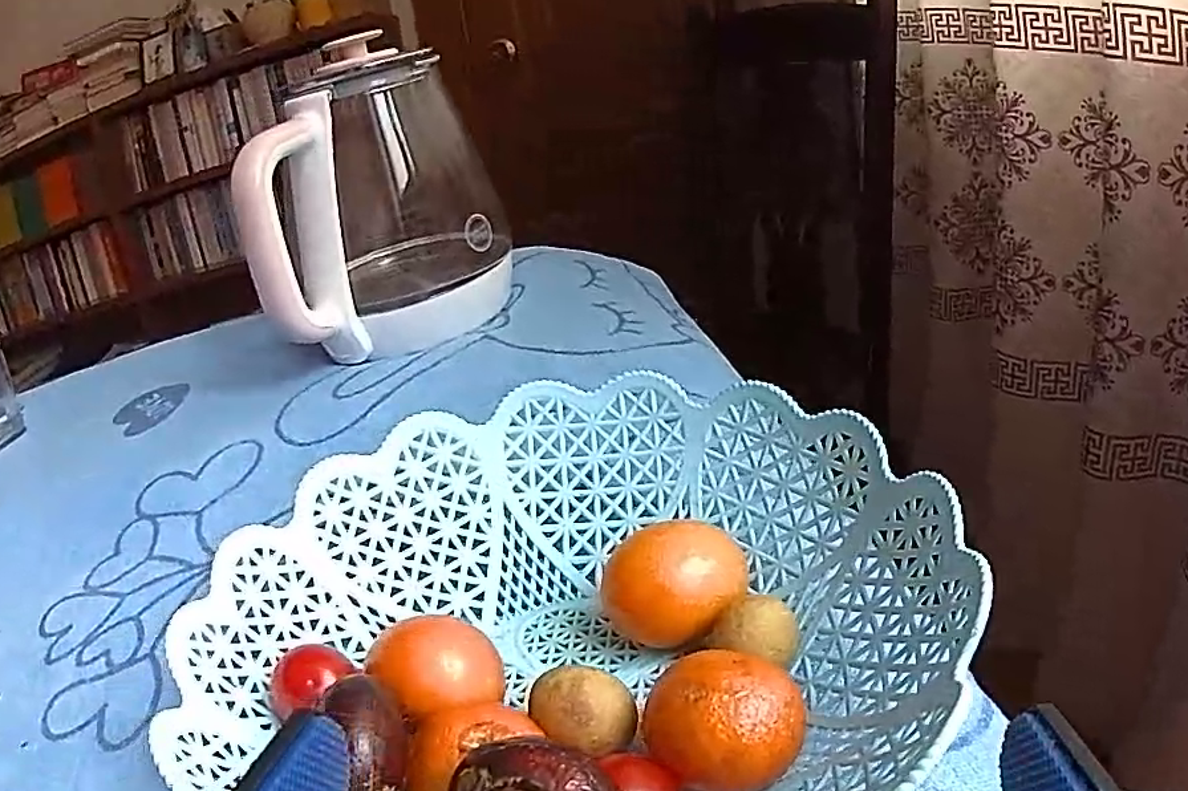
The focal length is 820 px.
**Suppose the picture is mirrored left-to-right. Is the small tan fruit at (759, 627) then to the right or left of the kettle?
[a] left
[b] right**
a

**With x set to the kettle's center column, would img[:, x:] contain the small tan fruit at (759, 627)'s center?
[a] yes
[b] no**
a

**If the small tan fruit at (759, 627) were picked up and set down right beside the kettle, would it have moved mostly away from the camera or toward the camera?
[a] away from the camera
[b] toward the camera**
a

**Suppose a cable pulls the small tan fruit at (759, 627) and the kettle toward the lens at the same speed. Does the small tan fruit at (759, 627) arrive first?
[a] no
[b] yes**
b

